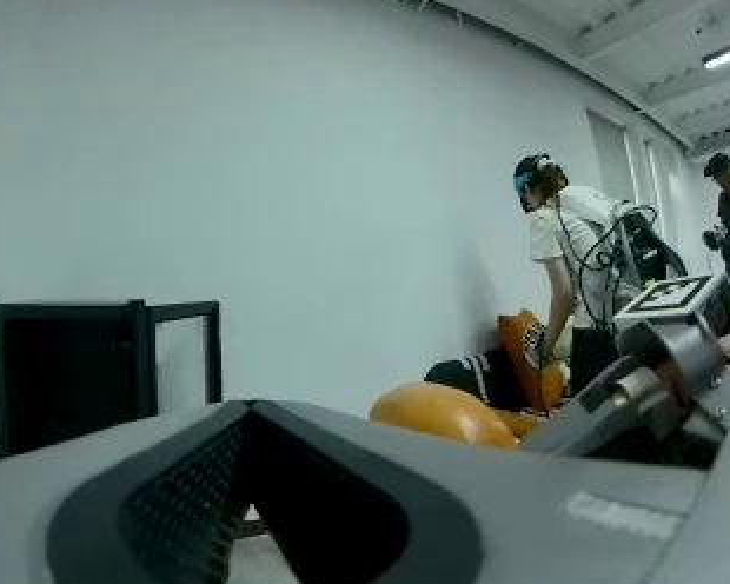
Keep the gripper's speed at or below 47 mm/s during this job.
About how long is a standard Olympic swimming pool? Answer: 50 metres
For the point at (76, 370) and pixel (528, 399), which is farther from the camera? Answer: Pixel (528, 399) is further.
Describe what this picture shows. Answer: A gripper is in the foreground of a white-walled room, with an open black frame on the left and people on the right, one leaning over some orange and black items.
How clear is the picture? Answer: The picture is rather soft and grainy, with little fine detail.
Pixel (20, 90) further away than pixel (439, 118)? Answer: No
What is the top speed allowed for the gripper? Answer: The gripper may move at up to 47 mm/s.
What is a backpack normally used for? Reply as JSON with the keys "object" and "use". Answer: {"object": "backpack", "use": "carrying things on your back"}
